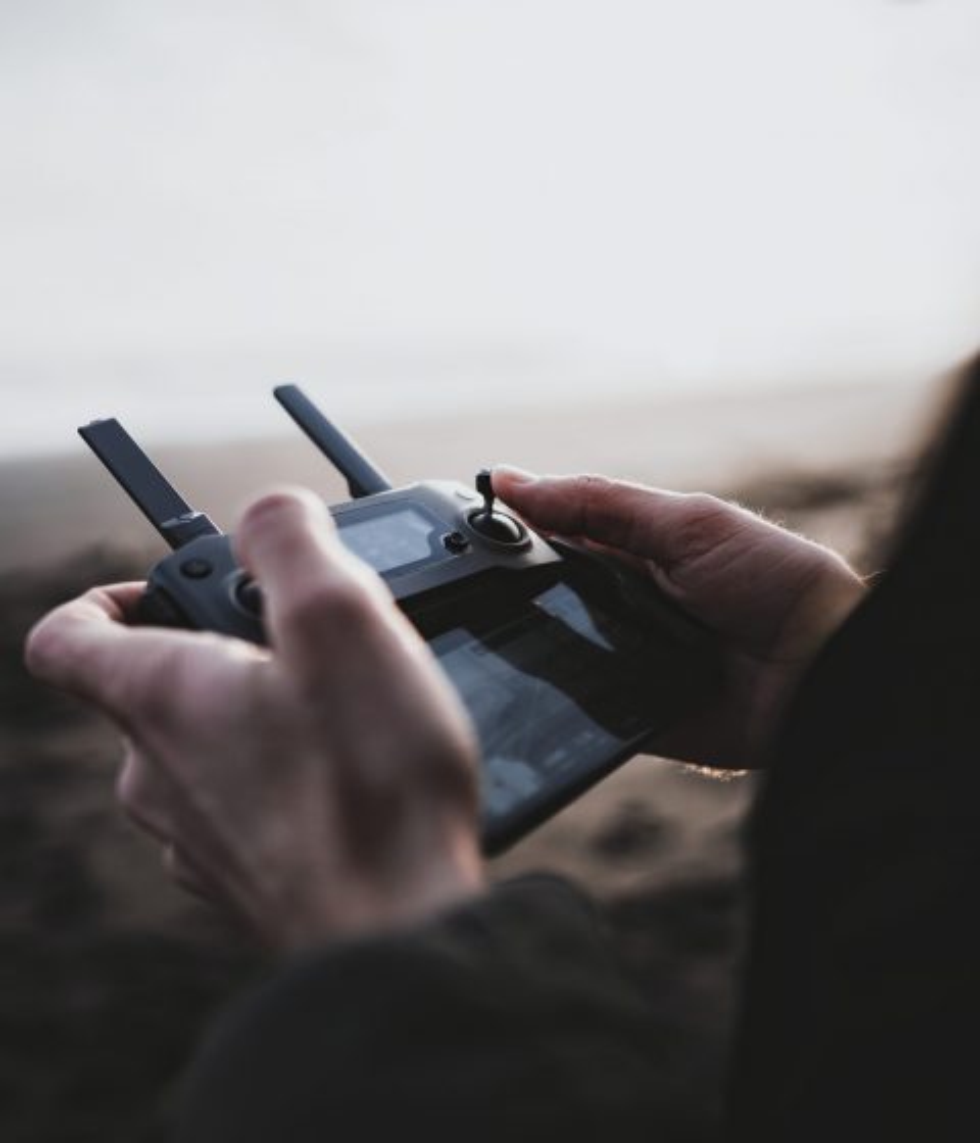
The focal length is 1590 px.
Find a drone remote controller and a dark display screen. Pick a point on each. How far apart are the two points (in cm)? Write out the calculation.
Drone remote controller: pixel (472, 607), depth ≈ 50.3 cm
Dark display screen: pixel (554, 699), depth ≈ 47.1 cm
Gap across the image ≈ 3.6 cm
Depth gap = 50.3 - 47.1 = 3.2 cm
Straight-line distance = √(gap across the image² + depth gap²) = √(3.6² + 3.2²) = 4.8 cm
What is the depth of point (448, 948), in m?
0.30
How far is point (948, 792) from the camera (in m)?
0.29
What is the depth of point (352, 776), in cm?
32.7
